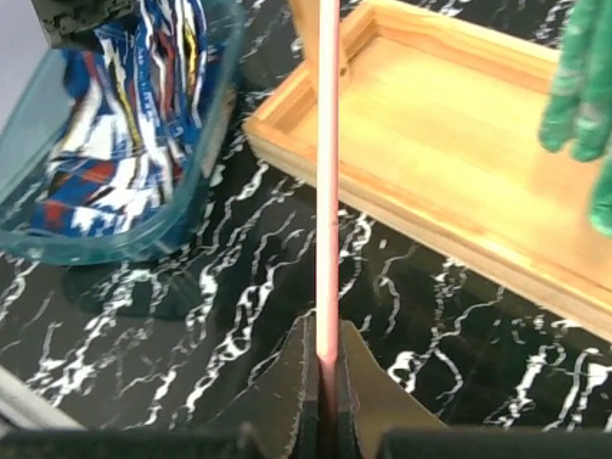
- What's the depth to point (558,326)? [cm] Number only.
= 46.8
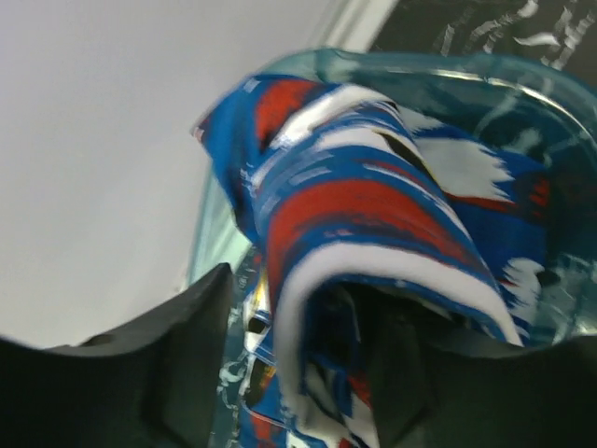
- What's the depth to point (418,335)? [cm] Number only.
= 7.9
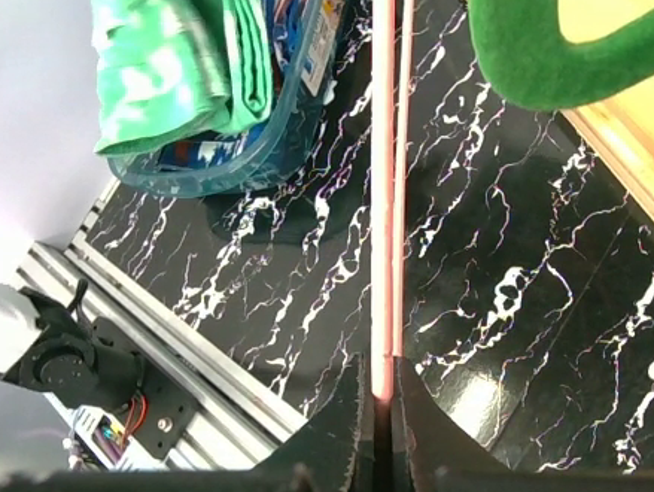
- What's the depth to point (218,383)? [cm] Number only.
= 58.1
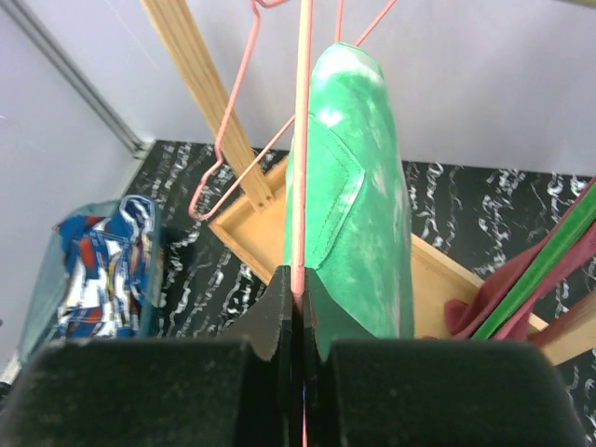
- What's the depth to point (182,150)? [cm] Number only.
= 94.4
